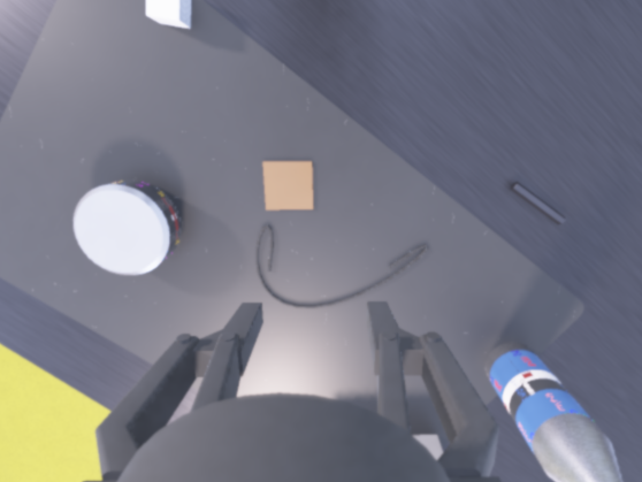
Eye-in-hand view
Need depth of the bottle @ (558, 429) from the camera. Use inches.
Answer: I'd estimate 11.3 in.
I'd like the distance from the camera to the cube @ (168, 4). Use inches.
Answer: Estimated at 11.2 in.
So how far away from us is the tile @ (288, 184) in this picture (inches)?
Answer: Approximately 13.7 in.
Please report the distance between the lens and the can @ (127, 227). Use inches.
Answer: Its depth is about 13.1 in.
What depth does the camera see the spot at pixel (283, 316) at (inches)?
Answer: Roughly 15.5 in from the viewpoint.
